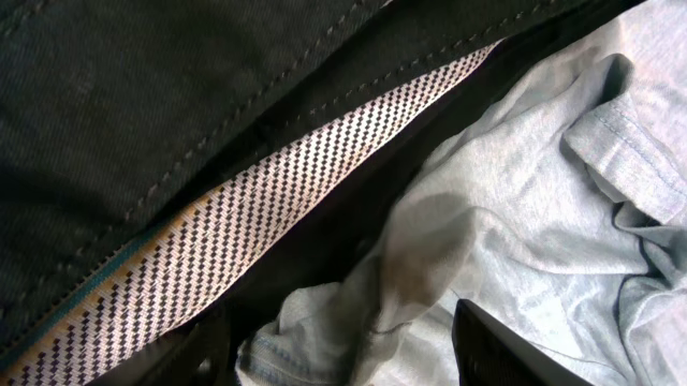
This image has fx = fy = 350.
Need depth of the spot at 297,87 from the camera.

7.5 cm

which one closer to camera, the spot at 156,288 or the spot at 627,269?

the spot at 156,288

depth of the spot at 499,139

14.4 cm

